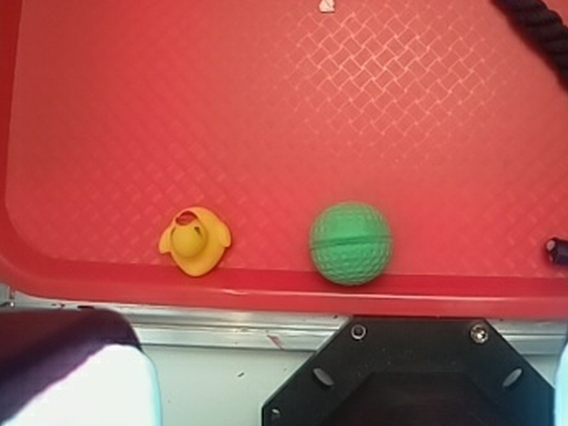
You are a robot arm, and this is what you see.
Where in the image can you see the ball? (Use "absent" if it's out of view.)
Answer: column 349, row 244
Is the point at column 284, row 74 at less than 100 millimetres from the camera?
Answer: no
